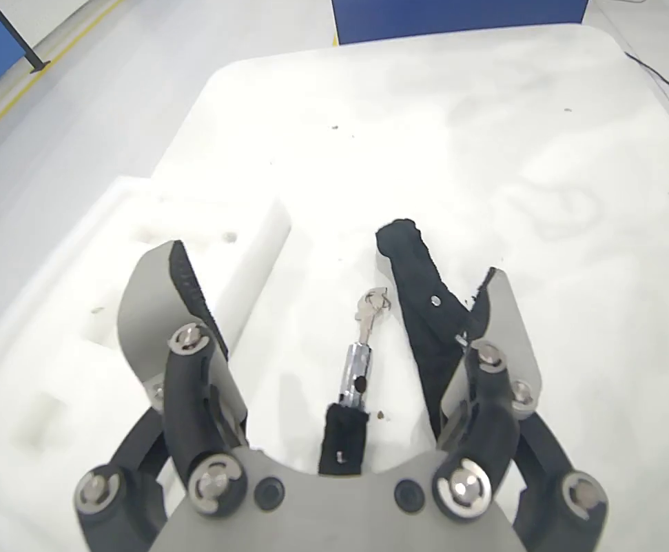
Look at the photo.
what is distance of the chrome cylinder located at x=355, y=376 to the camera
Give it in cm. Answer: 22.8 cm
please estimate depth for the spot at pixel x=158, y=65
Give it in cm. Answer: 201.0 cm
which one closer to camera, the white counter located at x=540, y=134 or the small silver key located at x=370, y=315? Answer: the small silver key
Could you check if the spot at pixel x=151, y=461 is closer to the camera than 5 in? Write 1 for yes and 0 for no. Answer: 1
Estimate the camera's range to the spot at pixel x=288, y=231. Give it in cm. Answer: 32.7 cm
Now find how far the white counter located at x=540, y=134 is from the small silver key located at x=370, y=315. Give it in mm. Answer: 271 mm
